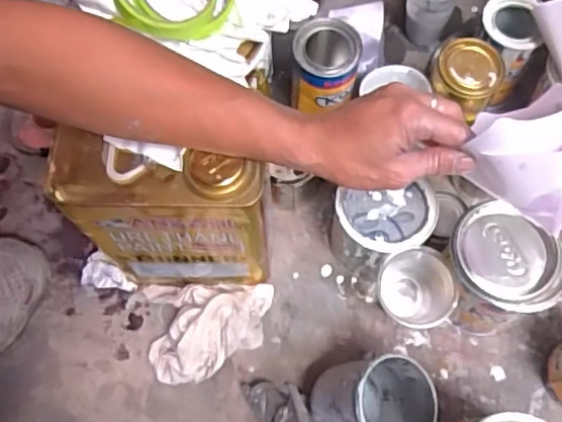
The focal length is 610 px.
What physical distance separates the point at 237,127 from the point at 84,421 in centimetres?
40.0

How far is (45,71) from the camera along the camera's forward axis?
15.26 inches

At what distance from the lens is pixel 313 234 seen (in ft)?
2.379

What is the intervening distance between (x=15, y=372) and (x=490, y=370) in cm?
51.8

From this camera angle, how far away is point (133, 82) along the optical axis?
0.407 meters

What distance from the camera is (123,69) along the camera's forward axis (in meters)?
0.404

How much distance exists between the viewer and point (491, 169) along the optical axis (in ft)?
1.471

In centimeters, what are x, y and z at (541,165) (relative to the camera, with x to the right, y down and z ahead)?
(18.0, -3.2, 42.0)

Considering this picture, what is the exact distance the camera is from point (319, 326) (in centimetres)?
68.5

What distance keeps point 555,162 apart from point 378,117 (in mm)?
124

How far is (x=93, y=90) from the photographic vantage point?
1.315ft

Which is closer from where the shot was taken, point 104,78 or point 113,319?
point 104,78

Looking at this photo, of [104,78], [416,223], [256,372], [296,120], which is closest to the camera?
[104,78]

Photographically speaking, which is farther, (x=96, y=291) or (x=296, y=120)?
(x=96, y=291)

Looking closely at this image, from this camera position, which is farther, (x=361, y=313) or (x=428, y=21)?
(x=428, y=21)

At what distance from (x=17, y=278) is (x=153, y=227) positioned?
0.244 metres

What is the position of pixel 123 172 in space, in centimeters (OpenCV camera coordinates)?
(-12.3, -3.0, 47.6)

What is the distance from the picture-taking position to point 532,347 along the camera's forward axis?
0.671m

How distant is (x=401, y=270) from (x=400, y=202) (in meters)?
0.093

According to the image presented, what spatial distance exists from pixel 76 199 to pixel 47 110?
8.8 centimetres

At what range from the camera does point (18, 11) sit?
374 millimetres

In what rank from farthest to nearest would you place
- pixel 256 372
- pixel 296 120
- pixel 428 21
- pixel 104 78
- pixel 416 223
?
1. pixel 428 21
2. pixel 256 372
3. pixel 416 223
4. pixel 296 120
5. pixel 104 78

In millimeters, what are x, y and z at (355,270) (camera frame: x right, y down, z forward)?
(85, 68, 702)
